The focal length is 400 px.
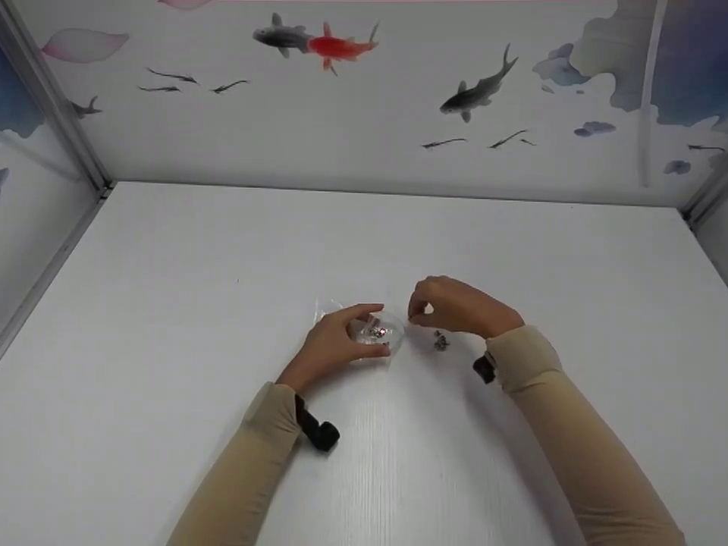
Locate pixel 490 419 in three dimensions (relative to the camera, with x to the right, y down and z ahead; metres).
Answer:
(0.163, 0.190, 0.526)

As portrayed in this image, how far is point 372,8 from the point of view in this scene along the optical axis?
588 millimetres

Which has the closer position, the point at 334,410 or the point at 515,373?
the point at 515,373

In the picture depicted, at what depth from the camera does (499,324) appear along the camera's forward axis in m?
0.456

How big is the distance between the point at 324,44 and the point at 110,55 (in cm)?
35.0

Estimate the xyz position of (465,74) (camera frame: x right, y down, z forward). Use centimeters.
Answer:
(16.3, -32.0, 65.4)

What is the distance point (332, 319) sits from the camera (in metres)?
0.544

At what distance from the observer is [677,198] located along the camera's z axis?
2.629 ft

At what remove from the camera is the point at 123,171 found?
0.801 m

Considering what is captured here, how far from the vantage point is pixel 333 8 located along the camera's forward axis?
59.1 centimetres

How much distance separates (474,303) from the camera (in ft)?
1.572

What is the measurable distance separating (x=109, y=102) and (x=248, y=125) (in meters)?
0.247

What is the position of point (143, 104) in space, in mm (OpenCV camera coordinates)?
(-390, -297, 702)

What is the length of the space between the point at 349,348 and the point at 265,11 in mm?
507

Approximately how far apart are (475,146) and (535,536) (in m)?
0.599

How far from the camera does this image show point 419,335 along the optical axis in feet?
1.956

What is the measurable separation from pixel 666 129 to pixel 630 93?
0.356 ft

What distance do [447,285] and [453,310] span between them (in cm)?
3.7

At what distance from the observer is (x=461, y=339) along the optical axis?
0.596 m
